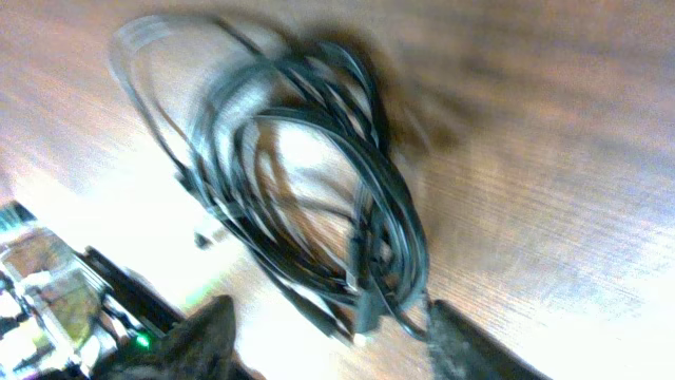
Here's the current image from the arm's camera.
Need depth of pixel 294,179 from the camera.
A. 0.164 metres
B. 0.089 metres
A
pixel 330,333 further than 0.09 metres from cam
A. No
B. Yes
B
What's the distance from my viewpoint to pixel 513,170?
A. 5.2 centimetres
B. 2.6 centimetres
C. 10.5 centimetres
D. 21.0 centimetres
C
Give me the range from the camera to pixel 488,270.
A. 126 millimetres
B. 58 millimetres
A
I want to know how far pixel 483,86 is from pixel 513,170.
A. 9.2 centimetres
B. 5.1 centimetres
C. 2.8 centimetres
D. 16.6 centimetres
C
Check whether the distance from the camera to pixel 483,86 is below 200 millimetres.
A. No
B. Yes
B
